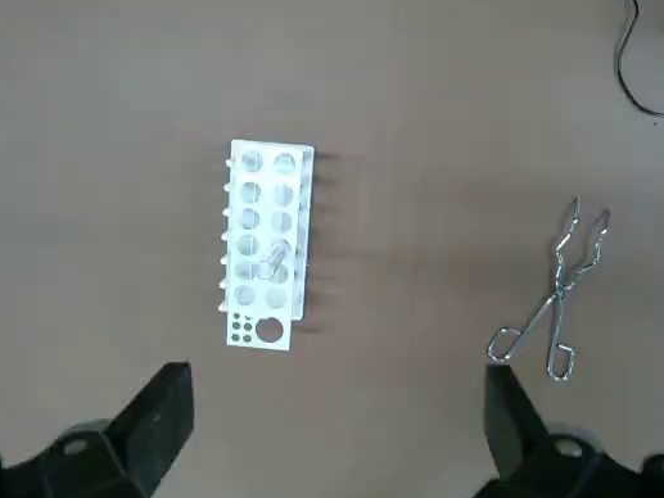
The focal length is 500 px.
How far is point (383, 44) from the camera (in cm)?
58.5
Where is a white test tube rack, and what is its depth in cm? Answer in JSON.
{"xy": [266, 245], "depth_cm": 52.8}
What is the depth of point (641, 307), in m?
0.626
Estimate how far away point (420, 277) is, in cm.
62.8
